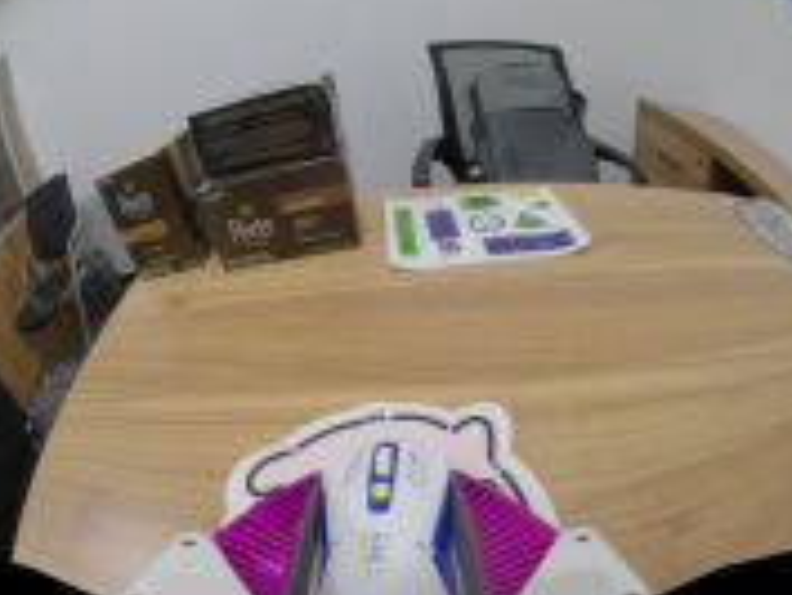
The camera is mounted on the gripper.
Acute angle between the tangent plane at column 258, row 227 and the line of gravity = 4 degrees
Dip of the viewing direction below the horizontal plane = 40 degrees
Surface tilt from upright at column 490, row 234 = 88 degrees
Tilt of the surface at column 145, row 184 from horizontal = 88 degrees
